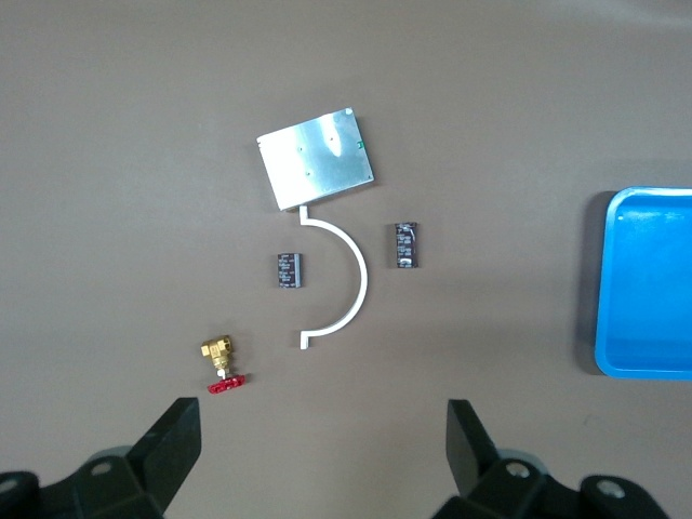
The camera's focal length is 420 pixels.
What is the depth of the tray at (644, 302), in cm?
57.7
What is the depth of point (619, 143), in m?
0.579
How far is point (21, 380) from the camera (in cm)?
60.6
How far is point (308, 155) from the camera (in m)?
0.544
